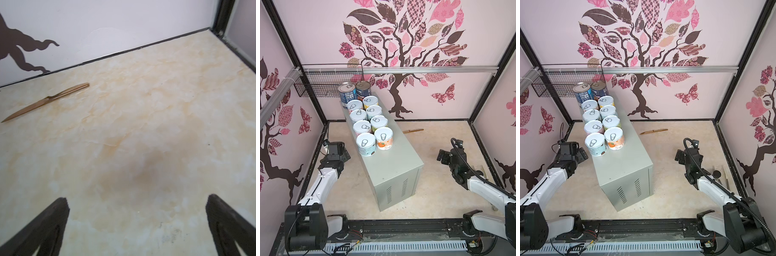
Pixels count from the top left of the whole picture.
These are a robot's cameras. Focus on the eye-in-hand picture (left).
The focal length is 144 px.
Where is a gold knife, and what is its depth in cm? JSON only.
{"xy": [44, 102], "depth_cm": 35.1}
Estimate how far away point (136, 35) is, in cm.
44.0
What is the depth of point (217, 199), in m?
0.085
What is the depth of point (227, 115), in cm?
26.1
